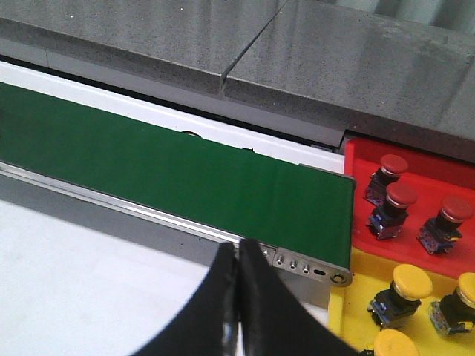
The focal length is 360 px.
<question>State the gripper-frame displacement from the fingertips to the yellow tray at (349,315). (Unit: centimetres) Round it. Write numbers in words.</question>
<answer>Right: twelve centimetres, then down: twenty-two centimetres, then forward: twenty-three centimetres.</answer>
